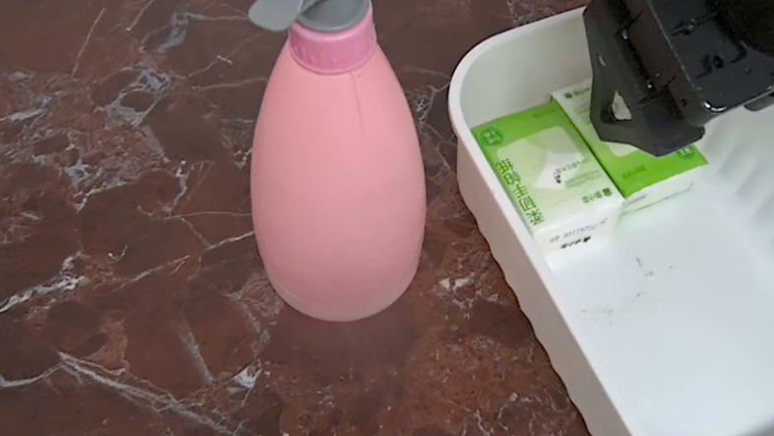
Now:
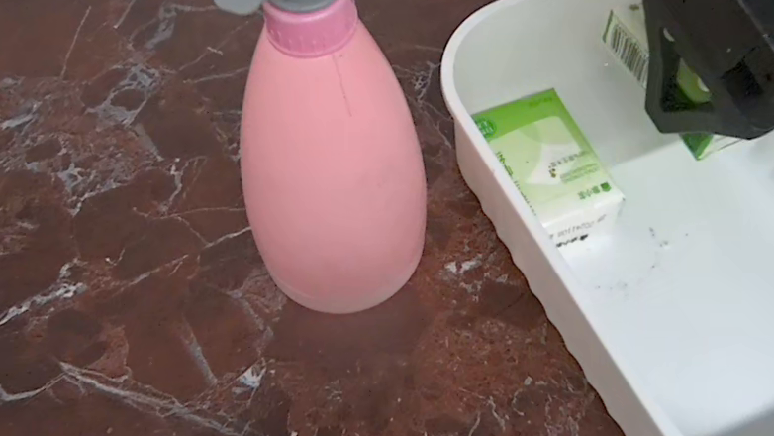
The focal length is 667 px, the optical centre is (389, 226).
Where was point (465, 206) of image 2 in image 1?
[461, 226]
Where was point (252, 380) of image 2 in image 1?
[247, 380]
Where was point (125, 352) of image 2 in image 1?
[123, 346]
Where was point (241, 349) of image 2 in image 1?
[237, 350]
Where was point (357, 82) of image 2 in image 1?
[371, 101]
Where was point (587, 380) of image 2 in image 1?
[570, 399]
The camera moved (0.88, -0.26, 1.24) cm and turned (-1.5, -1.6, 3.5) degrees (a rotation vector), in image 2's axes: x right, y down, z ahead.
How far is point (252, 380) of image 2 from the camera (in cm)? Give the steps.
Match in image 1: (247, 380)
Lens distortion: small, but non-square pixels can throw off triangulation
Estimated depth ≈ 30.8 cm
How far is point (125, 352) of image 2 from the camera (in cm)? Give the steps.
Match in image 1: (123, 346)
Lens distortion: small, but non-square pixels can throw off triangulation
Estimated depth ≈ 31.7 cm
